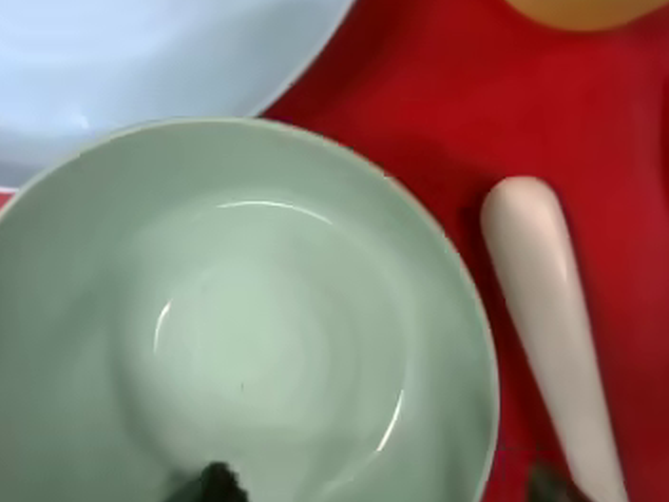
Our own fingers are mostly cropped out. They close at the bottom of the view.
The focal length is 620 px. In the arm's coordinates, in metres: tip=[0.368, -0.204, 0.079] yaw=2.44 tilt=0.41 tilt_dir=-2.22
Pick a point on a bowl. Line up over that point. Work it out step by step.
Bowl: at (223, 362)
Spot straight below the gripper: (388, 383)
Error right in the image: about -0.048 m
Error up in the image: about 0.005 m
Image right, in the arm's axes = (cos(yaw), sin(yaw)) = (cos(2.44), sin(2.44)) = (-0.764, 0.645)
Image up, in the arm's axes = (-sin(yaw), cos(yaw)) = (-0.645, -0.764)
Move = error right * image right + error up * image up = -0.048 * (-0.764, 0.645) + 0.005 * (-0.645, -0.764) = (0.033, -0.035) m
Goal = tip + move = (0.368, -0.204) + (0.033, -0.035) = (0.401, -0.239) m
Length of the move = sqrt(0.033^2 + (-0.035)^2) = 0.048 m
Lined up already (within 0.02 m)? 0.048 >= 0.02, so no
